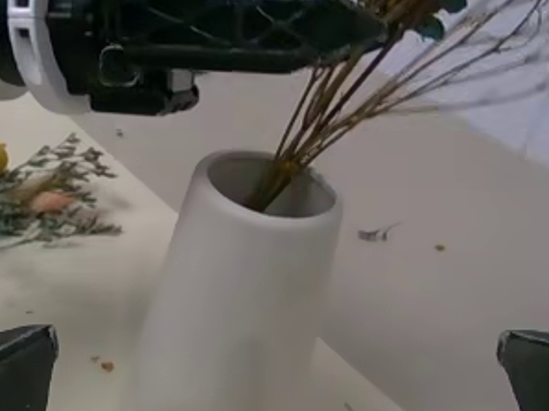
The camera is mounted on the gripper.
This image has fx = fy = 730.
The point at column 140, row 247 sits 449 millimetres from the camera.
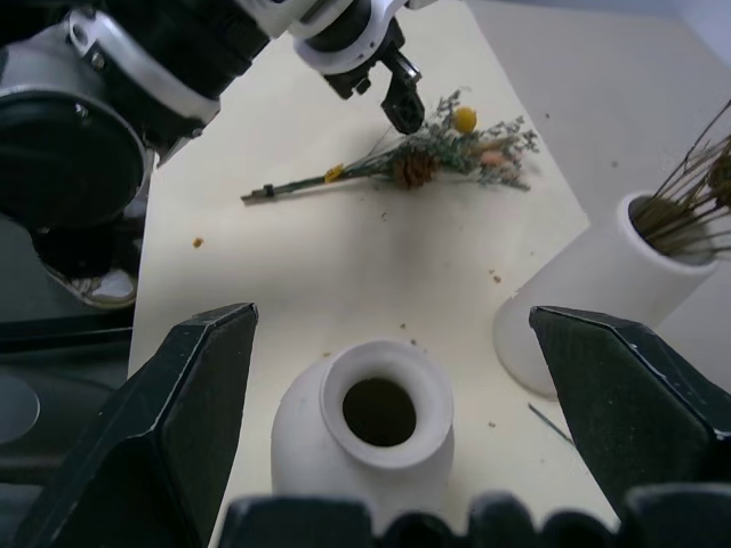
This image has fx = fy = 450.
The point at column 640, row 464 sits 69 millimetres from the camera.
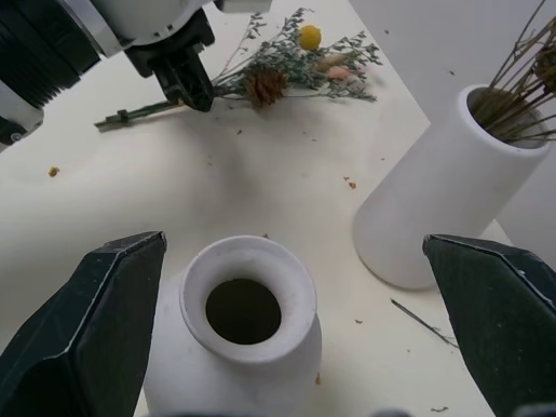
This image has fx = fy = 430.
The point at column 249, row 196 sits 337 millimetres from the camera.
